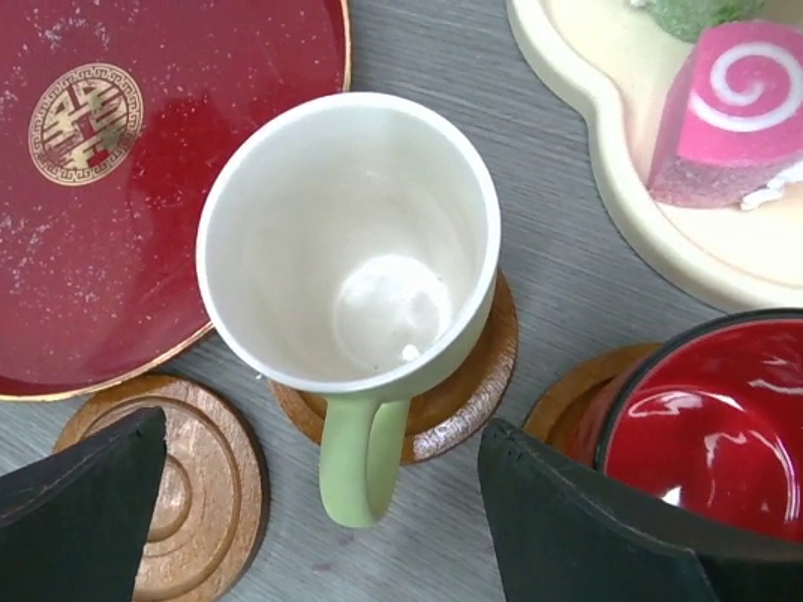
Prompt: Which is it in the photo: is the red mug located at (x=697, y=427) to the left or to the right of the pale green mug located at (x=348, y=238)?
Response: right

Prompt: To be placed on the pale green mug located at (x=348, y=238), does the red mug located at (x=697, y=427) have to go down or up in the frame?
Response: up

